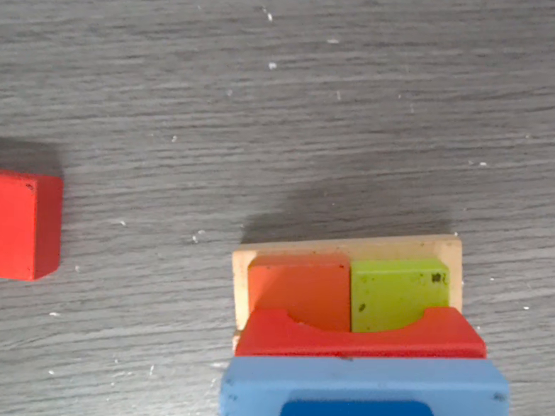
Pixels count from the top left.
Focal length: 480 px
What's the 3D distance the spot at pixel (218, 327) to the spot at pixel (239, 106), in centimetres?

7.2 centimetres.

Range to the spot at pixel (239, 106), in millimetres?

165 millimetres.

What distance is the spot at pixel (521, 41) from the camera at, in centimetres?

14.9 centimetres.

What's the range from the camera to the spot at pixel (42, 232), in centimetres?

16.8 centimetres.

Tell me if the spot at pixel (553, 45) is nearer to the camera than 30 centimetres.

Yes.

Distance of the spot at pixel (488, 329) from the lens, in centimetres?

16.0 centimetres.

